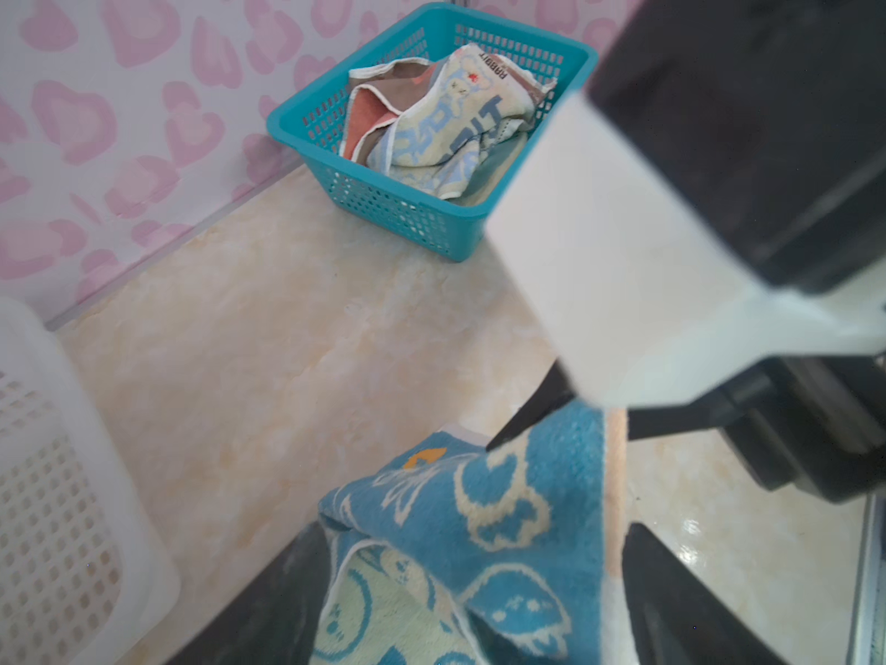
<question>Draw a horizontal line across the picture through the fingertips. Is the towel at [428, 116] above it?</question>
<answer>yes</answer>
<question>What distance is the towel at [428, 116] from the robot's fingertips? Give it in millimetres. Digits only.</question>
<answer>450</answer>
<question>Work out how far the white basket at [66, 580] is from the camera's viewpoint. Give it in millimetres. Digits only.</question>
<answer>266</answer>
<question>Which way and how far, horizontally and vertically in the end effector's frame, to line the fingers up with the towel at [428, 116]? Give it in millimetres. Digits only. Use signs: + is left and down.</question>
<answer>(46, -102)</answer>
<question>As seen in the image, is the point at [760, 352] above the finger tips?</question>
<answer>yes</answer>
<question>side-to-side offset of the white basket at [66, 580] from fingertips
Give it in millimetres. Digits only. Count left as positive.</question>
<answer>290</answer>
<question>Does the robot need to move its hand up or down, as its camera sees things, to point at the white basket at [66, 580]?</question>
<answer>down</answer>
